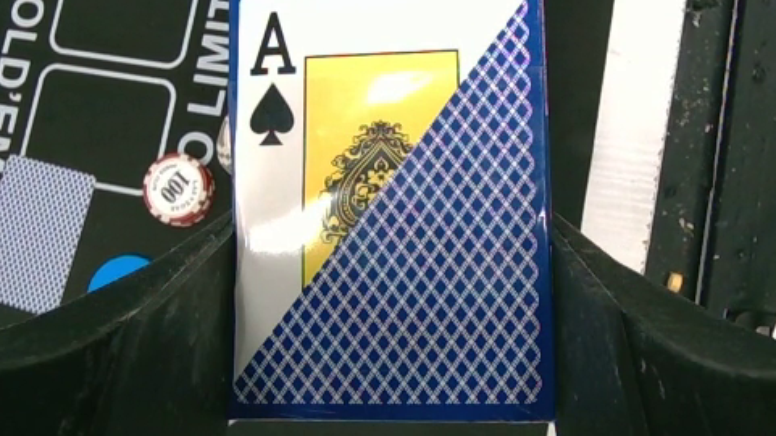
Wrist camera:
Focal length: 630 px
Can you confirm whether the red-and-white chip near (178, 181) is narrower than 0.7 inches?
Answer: no
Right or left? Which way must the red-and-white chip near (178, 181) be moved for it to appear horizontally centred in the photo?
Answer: right
